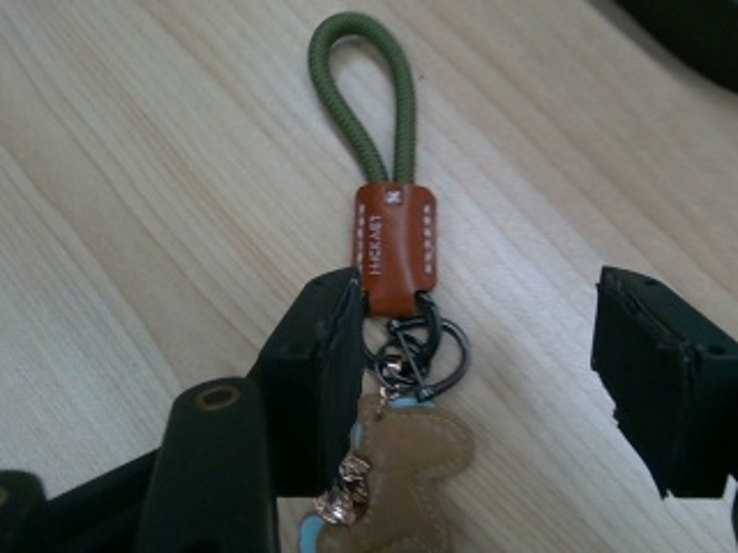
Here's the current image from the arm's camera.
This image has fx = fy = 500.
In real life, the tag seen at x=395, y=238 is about 40mm long.
